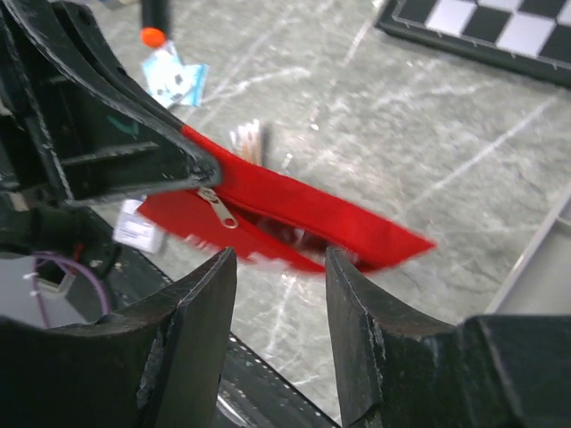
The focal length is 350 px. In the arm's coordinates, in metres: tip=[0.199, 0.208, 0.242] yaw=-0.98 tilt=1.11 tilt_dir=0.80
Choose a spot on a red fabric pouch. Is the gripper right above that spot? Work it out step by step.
Red fabric pouch: at (259, 213)
Spot straight below the gripper: (378, 270)
Offset right in the picture ≈ -0.030 m
Offset up in the picture ≈ 0.026 m
Picture right, in the arm's axes = (cos(yaw), sin(yaw)) = (cos(-0.98), sin(-0.98)) = (0.557, -0.830)
Picture up, in the arm's axes = (-sin(yaw), cos(yaw)) = (0.830, 0.557)
Move = offset right × picture right + offset up × picture up = -0.030 × (0.557, -0.830) + 0.026 × (0.830, 0.557) = (0.005, 0.039) m
Goal = tip + move = (0.199, 0.208) + (0.005, 0.039) = (0.204, 0.247) m
Length of the move = √(0.005² + 0.039²) = 0.039 m
Lined up (within 0.02 m)? 0.039 ≥ 0.02, so no
